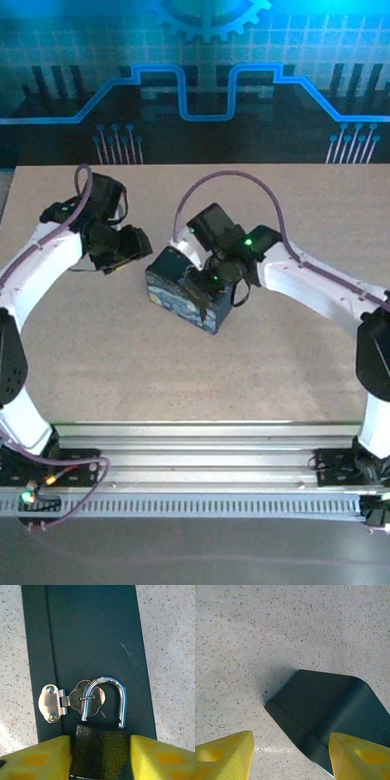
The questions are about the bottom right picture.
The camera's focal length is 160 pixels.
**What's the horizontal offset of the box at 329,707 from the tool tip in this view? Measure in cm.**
For the box at 329,707: 3.1 centimeters right.

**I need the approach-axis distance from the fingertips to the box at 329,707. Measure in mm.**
About 39 millimeters, forward only.

